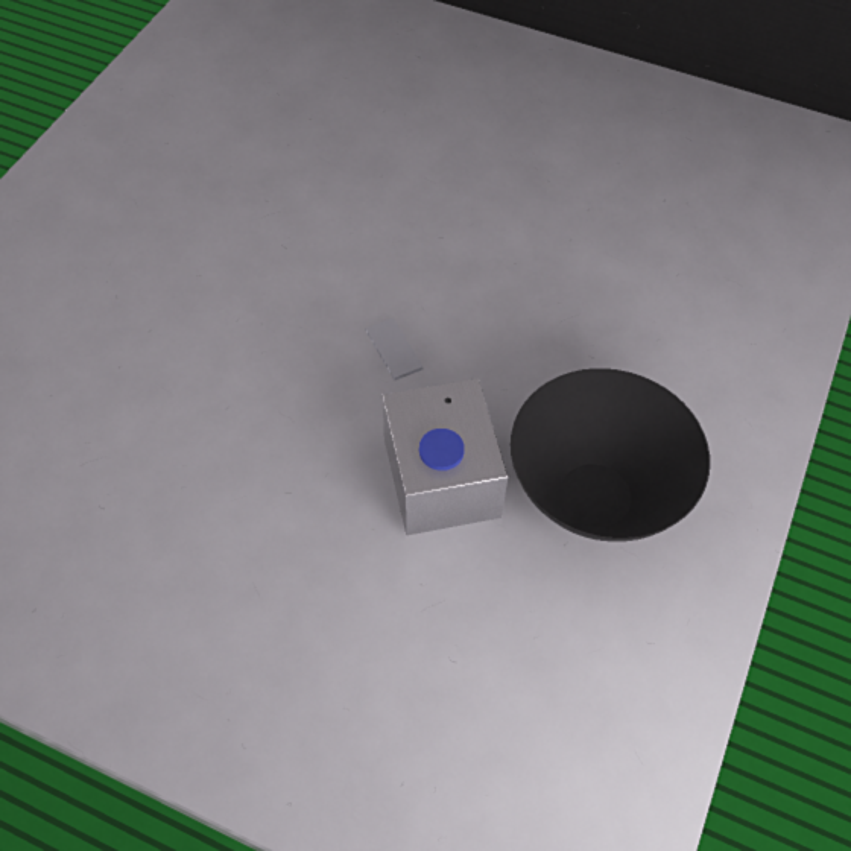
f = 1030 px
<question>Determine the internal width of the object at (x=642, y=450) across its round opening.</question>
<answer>roughly 16.9 centimetres</answer>
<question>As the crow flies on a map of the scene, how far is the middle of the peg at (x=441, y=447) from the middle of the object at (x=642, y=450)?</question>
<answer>roughly 14.5 centimetres</answer>
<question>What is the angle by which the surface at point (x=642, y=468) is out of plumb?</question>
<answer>roughly 38°</answer>
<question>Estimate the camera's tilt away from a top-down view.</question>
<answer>roughly 33°</answer>
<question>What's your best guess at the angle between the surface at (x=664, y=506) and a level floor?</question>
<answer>roughly 56°</answer>
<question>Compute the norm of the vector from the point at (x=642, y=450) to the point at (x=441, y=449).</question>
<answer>roughly 19.6 centimetres</answer>
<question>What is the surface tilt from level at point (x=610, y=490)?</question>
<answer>roughly 0°</answer>
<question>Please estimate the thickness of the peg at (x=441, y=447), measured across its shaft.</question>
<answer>roughly 3.9 centimetres</answer>
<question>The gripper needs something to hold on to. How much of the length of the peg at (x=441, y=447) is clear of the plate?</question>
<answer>roughly 0.6 centimetres</answer>
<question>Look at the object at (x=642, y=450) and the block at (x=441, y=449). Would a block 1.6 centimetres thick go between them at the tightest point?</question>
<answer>nope</answer>
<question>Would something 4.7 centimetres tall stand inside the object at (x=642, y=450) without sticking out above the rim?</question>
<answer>yep</answer>
